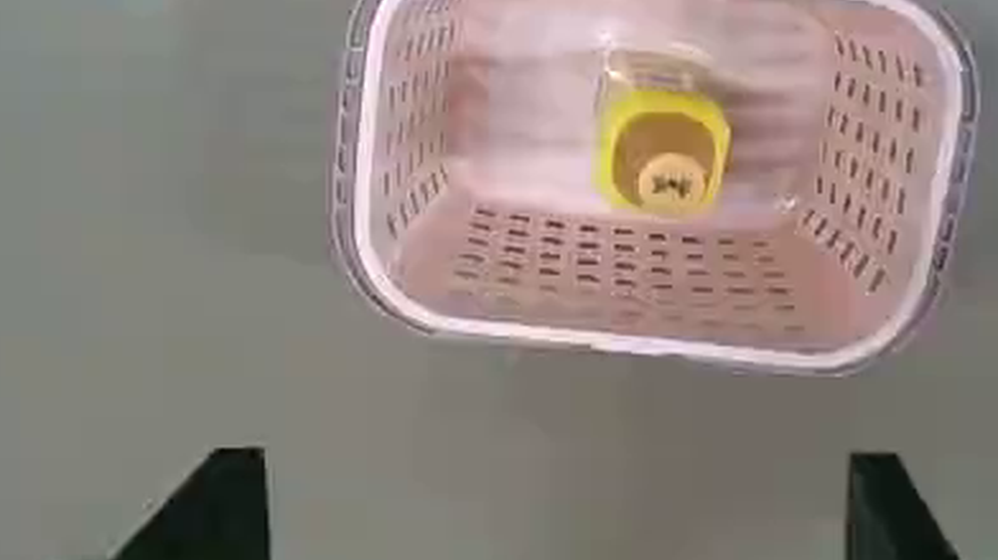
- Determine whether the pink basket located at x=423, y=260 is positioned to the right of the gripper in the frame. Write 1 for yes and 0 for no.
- 0
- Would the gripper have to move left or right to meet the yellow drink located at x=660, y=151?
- Right.
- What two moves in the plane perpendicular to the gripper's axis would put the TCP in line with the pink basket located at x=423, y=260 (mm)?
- 100 millimeters left; 57 millimeters down.
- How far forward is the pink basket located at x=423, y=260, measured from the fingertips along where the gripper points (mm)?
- Roughly 364 millimeters.
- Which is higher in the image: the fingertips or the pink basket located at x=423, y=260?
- The pink basket located at x=423, y=260.
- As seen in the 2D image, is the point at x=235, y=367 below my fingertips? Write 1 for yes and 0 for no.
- 0.
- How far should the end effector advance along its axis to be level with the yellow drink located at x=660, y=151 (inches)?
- Roughly 12.1 inches.
